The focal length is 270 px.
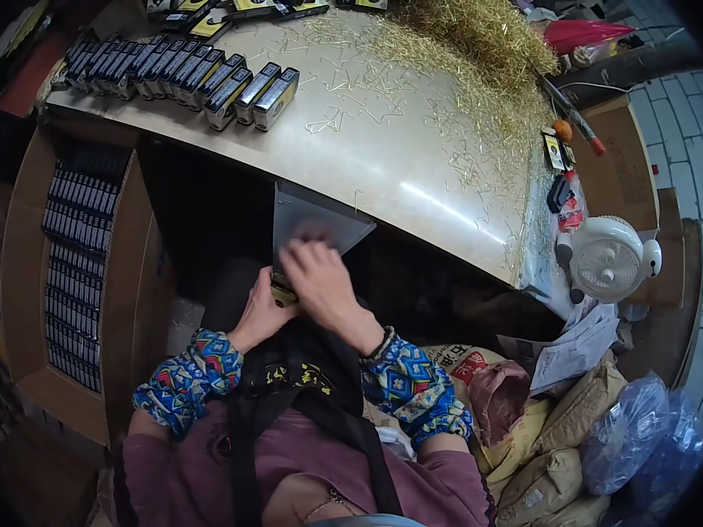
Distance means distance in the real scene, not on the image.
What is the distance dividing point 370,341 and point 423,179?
9.69 inches

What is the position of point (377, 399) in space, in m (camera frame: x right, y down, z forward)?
(0.042, 0.209, 0.377)

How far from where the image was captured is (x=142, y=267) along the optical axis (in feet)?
1.37

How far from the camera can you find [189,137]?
0.28 meters

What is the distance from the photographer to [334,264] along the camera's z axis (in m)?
0.37

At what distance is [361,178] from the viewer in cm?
35.4

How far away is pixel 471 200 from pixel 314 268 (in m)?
0.28

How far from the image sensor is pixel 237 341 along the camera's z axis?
357mm

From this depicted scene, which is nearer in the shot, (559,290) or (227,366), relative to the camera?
(227,366)

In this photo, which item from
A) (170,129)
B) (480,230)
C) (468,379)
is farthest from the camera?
(468,379)

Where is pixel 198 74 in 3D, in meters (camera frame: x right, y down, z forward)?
(-0.182, -0.228, 0.226)

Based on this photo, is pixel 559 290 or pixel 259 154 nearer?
pixel 259 154

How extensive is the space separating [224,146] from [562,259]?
73.0 cm

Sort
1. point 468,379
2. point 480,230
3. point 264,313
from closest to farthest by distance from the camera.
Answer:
point 264,313, point 480,230, point 468,379

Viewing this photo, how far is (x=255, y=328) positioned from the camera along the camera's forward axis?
36.9 cm

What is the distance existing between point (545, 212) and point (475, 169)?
0.826ft

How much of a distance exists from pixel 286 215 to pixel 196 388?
27.7 cm

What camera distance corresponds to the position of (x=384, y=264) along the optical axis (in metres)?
1.15

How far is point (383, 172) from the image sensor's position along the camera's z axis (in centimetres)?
36.2

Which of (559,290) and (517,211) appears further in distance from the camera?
(559,290)

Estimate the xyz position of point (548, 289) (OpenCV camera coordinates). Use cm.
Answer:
(43.5, 6.0, 48.0)

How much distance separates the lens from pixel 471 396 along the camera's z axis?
61.1 cm

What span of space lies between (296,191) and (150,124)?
239 millimetres
